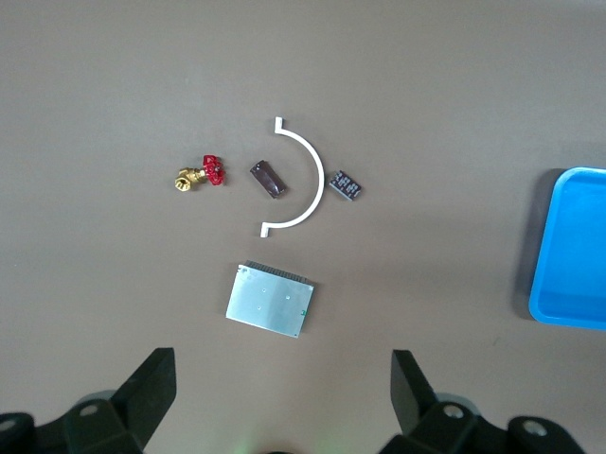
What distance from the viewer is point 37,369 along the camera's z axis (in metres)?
0.697

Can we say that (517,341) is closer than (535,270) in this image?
No

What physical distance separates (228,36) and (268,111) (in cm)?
13.2

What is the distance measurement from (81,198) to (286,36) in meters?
0.445

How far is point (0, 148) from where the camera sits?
629mm

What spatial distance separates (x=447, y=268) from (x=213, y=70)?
0.514 metres

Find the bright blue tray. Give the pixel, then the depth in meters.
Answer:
(571,311), 0.633 meters

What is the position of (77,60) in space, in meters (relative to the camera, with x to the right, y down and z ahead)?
(-0.378, -0.282, 0.600)

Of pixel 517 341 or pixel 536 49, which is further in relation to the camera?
pixel 517 341

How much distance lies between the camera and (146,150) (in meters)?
0.621

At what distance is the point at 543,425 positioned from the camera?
0.310ft

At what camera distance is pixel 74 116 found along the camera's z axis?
61.6cm

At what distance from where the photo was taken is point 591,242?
0.615 metres

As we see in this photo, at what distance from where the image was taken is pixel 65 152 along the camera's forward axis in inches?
24.66

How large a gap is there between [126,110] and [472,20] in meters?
0.576

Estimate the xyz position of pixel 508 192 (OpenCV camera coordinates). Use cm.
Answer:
(33.8, -6.4, 60.8)

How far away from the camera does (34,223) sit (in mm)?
649

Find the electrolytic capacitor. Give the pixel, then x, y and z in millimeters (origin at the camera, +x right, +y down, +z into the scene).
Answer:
(268,179), at (-61, -84, 598)
